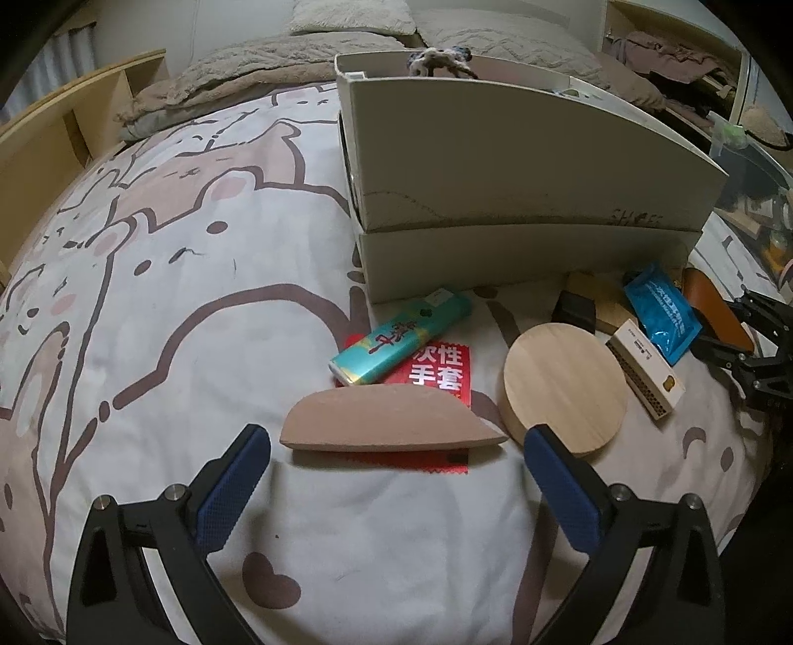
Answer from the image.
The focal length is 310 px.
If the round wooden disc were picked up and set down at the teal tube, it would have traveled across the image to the left.
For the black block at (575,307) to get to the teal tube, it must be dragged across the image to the left.
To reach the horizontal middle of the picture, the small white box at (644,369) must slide left.
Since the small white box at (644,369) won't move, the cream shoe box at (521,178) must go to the right in the image to meet it.
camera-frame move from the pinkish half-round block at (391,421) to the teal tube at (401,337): 0.005 m to the right, 0.030 m up and 0.036 m forward
